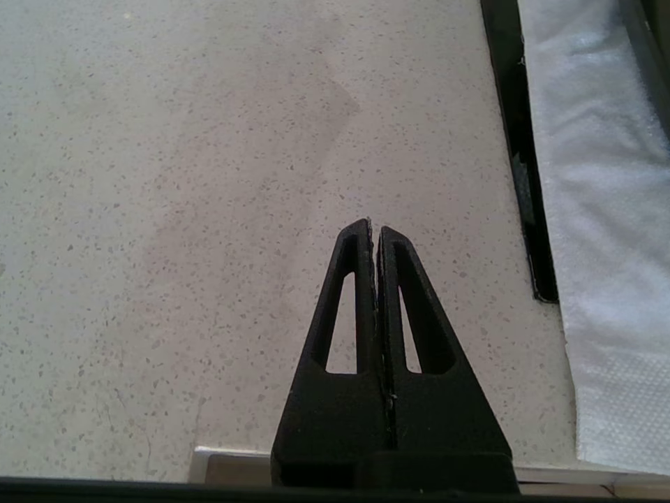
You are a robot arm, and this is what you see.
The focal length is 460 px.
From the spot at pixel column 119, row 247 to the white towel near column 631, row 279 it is 310 mm.
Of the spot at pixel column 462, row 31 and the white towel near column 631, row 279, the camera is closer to the white towel near column 631, row 279.
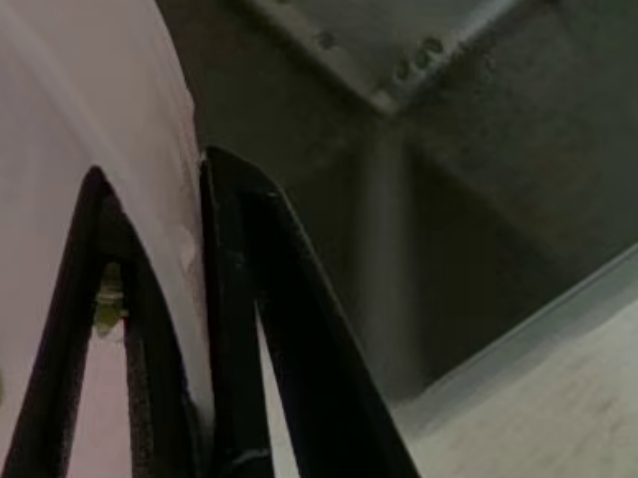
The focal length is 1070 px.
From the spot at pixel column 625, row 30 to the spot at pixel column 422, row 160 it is 96 mm.
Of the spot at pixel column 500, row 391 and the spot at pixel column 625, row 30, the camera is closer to the spot at pixel column 500, row 391.
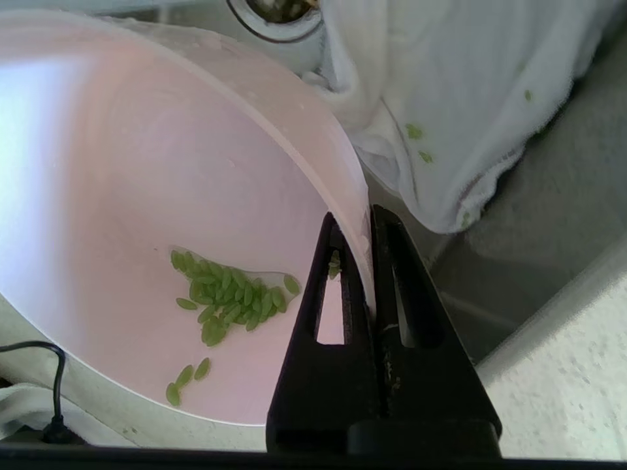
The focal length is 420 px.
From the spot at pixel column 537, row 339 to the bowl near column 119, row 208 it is 220 mm.
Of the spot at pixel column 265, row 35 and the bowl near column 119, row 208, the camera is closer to the bowl near column 119, row 208.
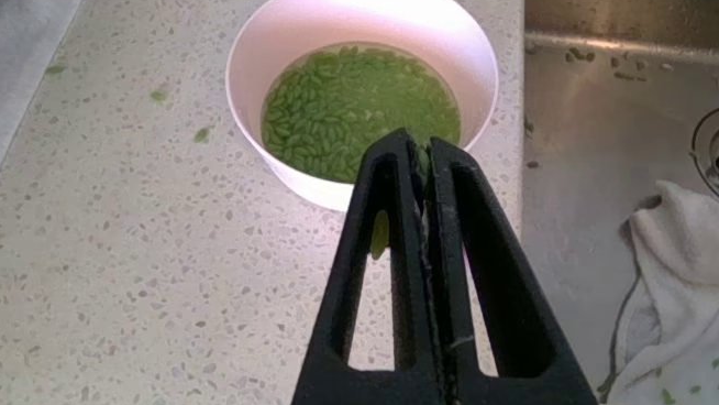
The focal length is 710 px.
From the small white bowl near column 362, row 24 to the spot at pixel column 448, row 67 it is 50 mm.
